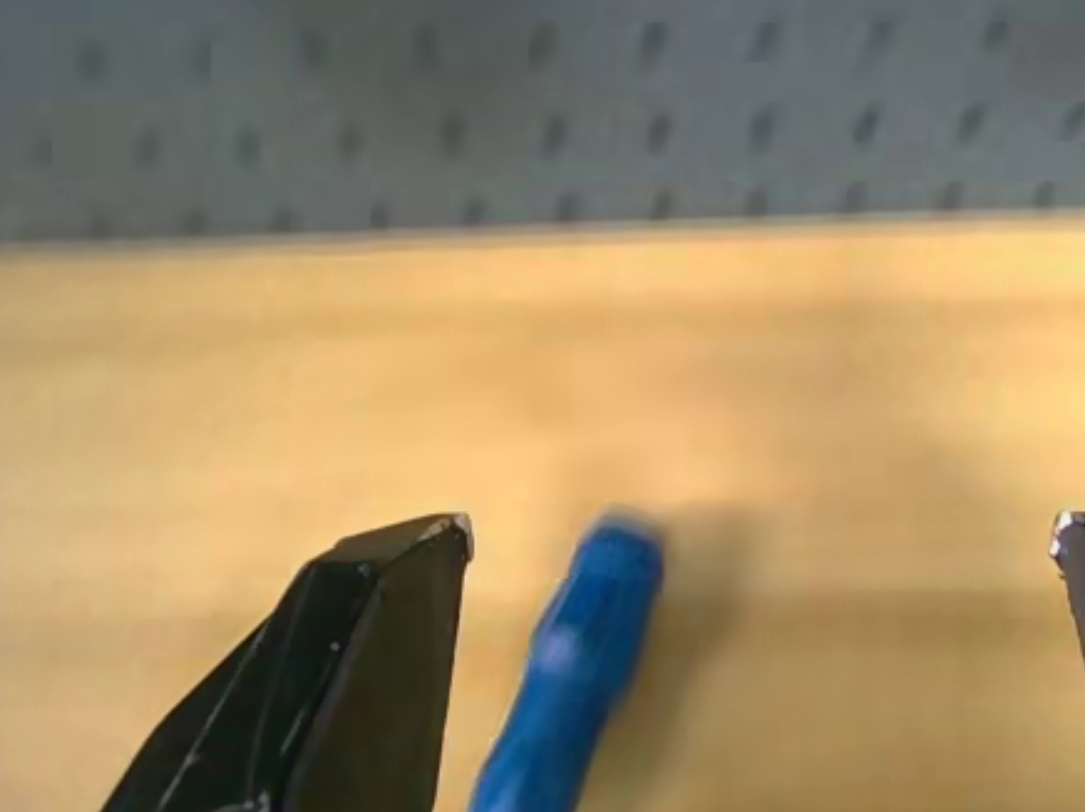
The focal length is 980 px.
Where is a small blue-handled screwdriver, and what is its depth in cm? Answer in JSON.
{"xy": [544, 736], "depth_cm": 18.2}
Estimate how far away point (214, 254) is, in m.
0.273
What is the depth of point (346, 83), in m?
0.223
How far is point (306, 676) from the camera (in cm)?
6.9
